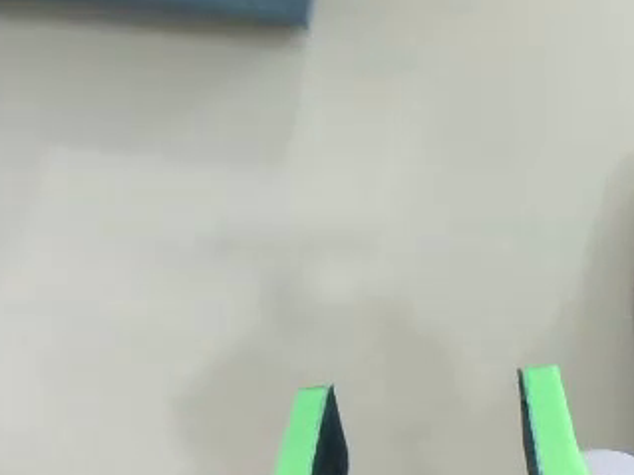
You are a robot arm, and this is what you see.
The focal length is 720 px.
pixel (481,316) depth from viewpoint (centimeters): 39.0
Euclidean pixel (515,181)–pixel (481,316) (centimeters): 7.9
pixel (515,181) depth estimate (centimeters): 39.7
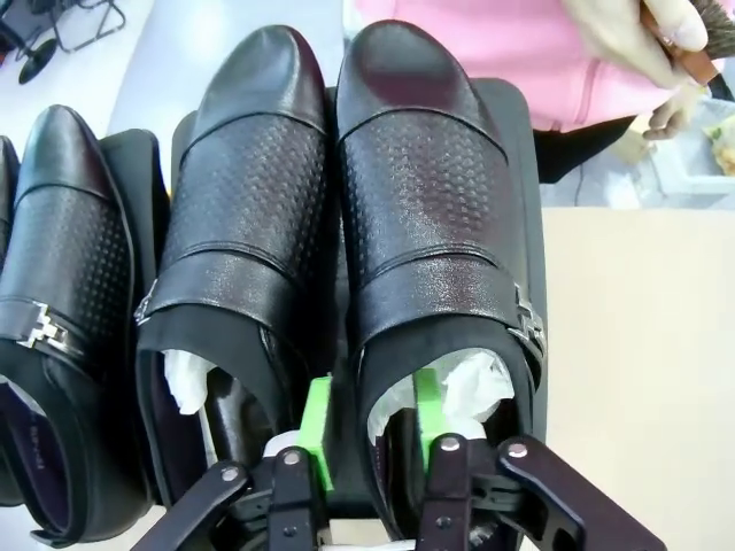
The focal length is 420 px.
pixel (617,186) depth from viewpoint (centimeters): 129.4
Euclidean pixel (449,198)–the stand near (523,171) (centimeters): 9.6
pixel (725,286) depth estimate (centimeters): 29.0
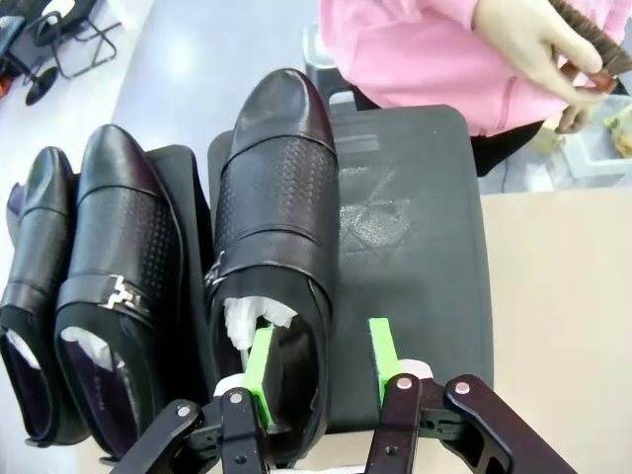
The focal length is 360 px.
pixel (83,123) depth from viewpoint (centimeters): 169.9
Euclidean pixel (193,64)–the matte-black stand near (415,238) (centimeters): 187.9
the matte-black stand near (415,238) depth estimate (centimeters): 26.4
